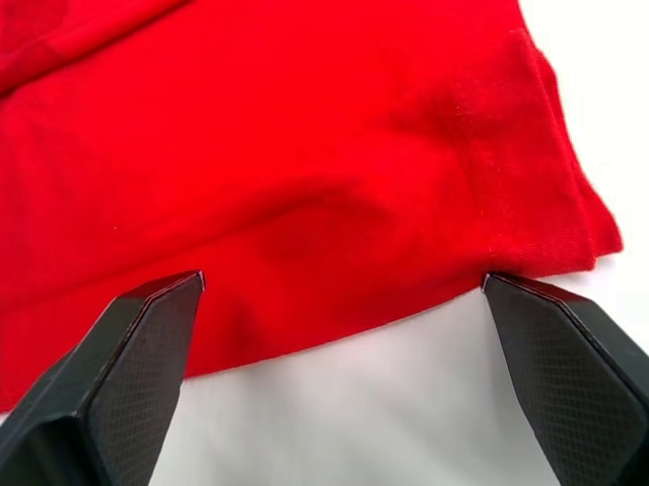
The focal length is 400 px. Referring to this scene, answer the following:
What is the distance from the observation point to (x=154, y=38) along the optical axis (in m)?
0.163

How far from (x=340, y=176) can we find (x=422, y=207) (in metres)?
0.024

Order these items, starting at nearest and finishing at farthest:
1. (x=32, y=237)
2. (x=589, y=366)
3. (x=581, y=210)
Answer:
(x=589, y=366), (x=581, y=210), (x=32, y=237)

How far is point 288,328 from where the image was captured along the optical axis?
11.5cm

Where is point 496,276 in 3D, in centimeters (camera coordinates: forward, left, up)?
(9.1, -3.9, -0.8)

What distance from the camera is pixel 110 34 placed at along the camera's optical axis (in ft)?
0.552

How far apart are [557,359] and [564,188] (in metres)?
0.044

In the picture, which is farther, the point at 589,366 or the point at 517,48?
the point at 517,48

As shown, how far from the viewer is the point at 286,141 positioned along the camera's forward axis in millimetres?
125

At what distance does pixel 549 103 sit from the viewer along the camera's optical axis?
0.319ft

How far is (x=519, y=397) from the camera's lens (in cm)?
8.3

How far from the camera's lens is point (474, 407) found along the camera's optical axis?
9.7 cm

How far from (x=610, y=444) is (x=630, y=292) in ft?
0.152

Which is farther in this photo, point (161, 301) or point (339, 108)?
point (339, 108)

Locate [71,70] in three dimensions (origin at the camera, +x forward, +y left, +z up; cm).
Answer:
(17.2, 11.2, 7.5)

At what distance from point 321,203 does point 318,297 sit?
0.086ft

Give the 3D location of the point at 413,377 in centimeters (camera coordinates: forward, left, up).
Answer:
(10.3, -2.3, -3.6)

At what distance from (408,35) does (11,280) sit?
0.169 m

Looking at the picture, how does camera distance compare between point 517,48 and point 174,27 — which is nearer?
point 517,48

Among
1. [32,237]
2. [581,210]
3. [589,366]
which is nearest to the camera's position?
[589,366]

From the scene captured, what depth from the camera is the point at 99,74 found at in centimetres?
16.9

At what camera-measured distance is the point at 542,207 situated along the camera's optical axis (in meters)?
0.096

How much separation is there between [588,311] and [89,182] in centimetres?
16.6
